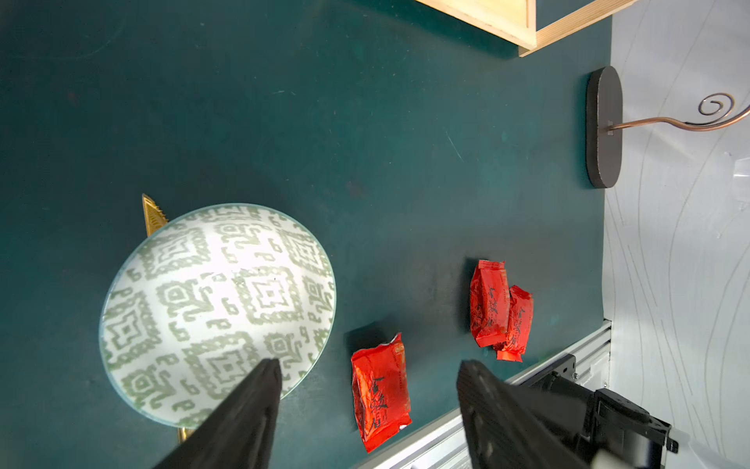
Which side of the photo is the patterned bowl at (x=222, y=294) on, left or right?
left
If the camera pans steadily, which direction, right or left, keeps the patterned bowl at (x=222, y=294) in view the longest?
left
